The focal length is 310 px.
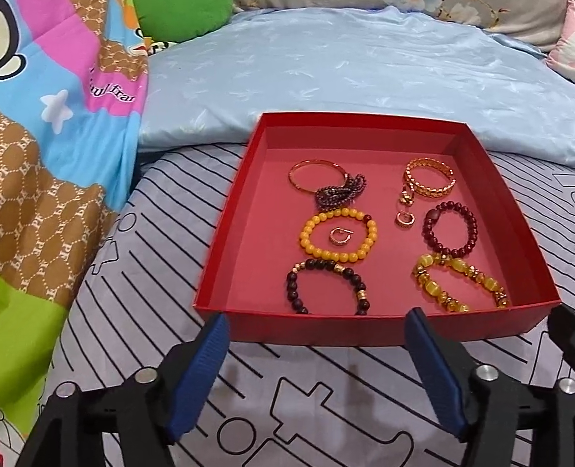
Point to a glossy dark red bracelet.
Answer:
(451,227)

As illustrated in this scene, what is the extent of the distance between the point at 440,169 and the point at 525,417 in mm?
307

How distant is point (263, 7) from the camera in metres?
0.843

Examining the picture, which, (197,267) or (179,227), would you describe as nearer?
(197,267)

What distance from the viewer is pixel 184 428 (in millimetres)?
64

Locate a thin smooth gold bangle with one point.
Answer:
[310,175]

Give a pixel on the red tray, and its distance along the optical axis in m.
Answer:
(503, 227), 0.222 m

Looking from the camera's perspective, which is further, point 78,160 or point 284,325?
point 78,160

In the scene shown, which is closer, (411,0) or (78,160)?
(78,160)

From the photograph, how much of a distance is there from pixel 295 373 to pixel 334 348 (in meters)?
0.031

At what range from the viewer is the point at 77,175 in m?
0.307

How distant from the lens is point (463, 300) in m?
0.205

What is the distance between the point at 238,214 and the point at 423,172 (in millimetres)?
205

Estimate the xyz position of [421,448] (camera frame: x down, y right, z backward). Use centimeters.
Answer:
(13.5, 8.0, -14.1)

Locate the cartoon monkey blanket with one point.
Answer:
[7,118]

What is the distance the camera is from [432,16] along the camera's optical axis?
794 mm

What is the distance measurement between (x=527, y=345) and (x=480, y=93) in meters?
0.415

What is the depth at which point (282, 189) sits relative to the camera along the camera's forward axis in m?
0.308

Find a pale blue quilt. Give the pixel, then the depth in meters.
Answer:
[364, 74], 0.430 meters

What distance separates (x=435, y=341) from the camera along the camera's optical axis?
0.266 ft

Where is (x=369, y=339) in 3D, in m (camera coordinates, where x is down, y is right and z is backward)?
(0.068, 0.052, -0.182)

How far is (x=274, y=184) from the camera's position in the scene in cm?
31.3

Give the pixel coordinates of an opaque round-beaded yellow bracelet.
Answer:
[337, 235]
